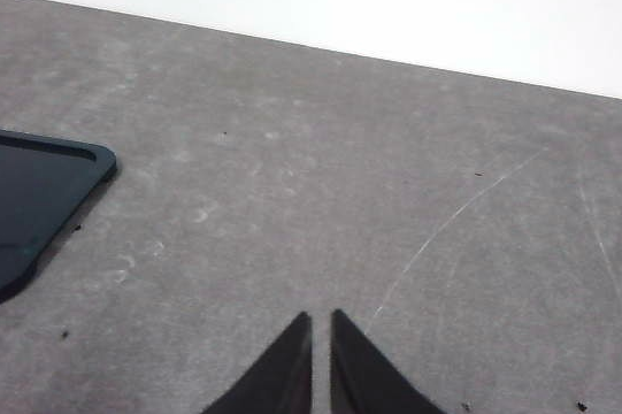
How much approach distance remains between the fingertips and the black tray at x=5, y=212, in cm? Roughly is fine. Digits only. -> 19
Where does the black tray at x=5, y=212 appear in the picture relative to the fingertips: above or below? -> above
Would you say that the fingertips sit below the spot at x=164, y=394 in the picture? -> no
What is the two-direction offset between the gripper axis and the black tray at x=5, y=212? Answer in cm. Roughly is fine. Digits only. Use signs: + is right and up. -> [-19, -5]
